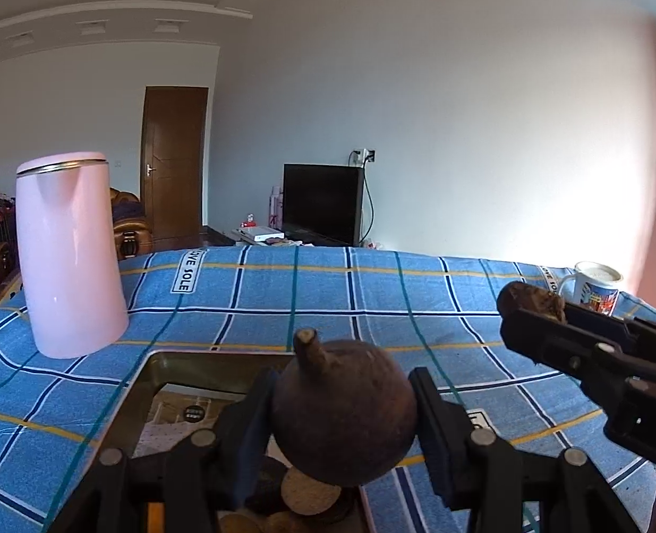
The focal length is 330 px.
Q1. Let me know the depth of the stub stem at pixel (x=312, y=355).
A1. 3.3 inches

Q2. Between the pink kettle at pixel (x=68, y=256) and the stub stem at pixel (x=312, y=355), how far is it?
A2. 12.5 inches

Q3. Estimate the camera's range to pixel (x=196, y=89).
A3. 145.6 inches

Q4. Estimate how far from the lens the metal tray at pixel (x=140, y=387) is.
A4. 7.8 inches

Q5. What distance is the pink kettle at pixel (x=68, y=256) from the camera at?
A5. 10.1 inches

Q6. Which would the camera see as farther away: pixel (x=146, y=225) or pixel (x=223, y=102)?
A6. Pixel (x=223, y=102)

